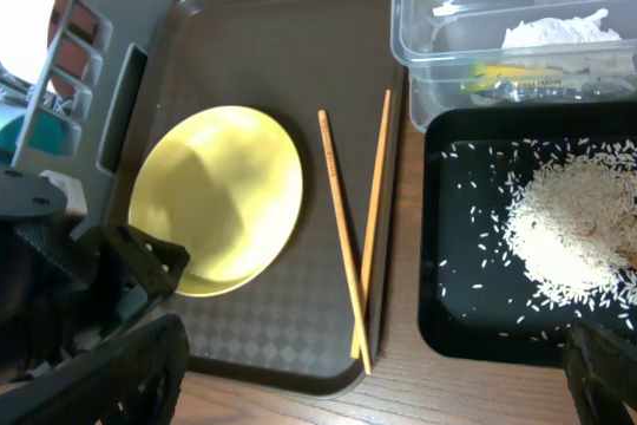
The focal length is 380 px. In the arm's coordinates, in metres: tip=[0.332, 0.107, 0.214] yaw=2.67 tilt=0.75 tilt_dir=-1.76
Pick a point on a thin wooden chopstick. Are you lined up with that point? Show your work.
Thin wooden chopstick: pixel (352, 273)
Going straight down, the gripper lands at: (440, 334)
Offset right in the picture: about -0.071 m
Offset up in the picture: about 0.048 m
Picture right, in the arm's axes = (cos(yaw), sin(yaw)) = (cos(2.67), sin(2.67)) = (-0.891, 0.454)
Picture up, in the arm's axes = (-sin(yaw), cos(yaw)) = (-0.454, -0.891)
Move = offset right * picture right + offset up * picture up = -0.071 * (-0.891, 0.454) + 0.048 * (-0.454, -0.891) = (0.041, -0.075) m
Goal = tip + move = (0.332, 0.107) + (0.041, -0.075) = (0.373, 0.032) m
Distance to move = sqrt(0.041^2 + (-0.075)^2) = 0.085 m
Lined up (within 0.02 m)? 0.085 >= 0.02, so no
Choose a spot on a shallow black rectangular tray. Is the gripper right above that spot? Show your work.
Shallow black rectangular tray: pixel (466, 314)
Going straight down, the gripper lands at: (440, 334)
Offset right in the picture: about 0.020 m
Offset up in the picture: about 0.015 m
Picture right, in the arm's axes = (cos(yaw), sin(yaw)) = (cos(2.67), sin(2.67)) = (-0.891, 0.454)
Picture up, in the arm's axes = (-sin(yaw), cos(yaw)) = (-0.454, -0.891)
Move = offset right * picture right + offset up * picture up = 0.020 * (-0.891, 0.454) + 0.015 * (-0.454, -0.891) = (-0.025, -0.004) m
Goal = tip + move = (0.332, 0.107) + (-0.025, -0.004) = (0.307, 0.103) m
Distance to move = sqrt((-0.025)^2 + (-0.004)^2) = 0.025 m
Lined up (within 0.02 m)? 0.025 >= 0.02, so no
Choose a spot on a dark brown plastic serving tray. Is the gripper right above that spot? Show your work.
Dark brown plastic serving tray: pixel (288, 58)
Going straight down, the gripper lands at: (440, 334)
Offset right in the picture: about -0.147 m
Offset up in the picture: about 0.275 m
Picture right, in the arm's axes = (cos(yaw), sin(yaw)) = (cos(2.67), sin(2.67)) = (-0.891, 0.454)
Picture up, in the arm's axes = (-sin(yaw), cos(yaw)) = (-0.454, -0.891)
Move = offset right * picture right + offset up * picture up = -0.147 * (-0.891, 0.454) + 0.275 * (-0.454, -0.891) = (0.006, -0.312) m
Goal = tip + move = (0.332, 0.107) + (0.006, -0.312) = (0.338, -0.205) m
Distance to move = sqrt(0.006^2 + (-0.312)^2) = 0.312 m
Lined up (within 0.02 m)? 0.312 >= 0.02, so no
